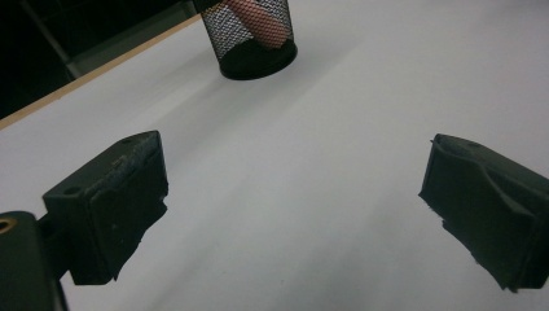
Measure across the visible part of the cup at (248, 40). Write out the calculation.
Real span ≈ 8.0 cm
Endpoints: (210, 40), (293, 40)
Apparent span = 293 - 210 = 83 px
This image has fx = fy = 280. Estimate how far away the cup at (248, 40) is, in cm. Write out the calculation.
Depth = focal length × real span / apparent span = 280 × 8.0 / 83 = 27.0 cm
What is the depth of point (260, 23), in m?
0.243
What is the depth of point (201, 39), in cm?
38.6
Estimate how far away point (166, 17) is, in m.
1.698
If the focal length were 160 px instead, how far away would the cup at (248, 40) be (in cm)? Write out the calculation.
Depth = focal length × real span / apparent span = 160 × 8.0 / 83 = 15.4 cm
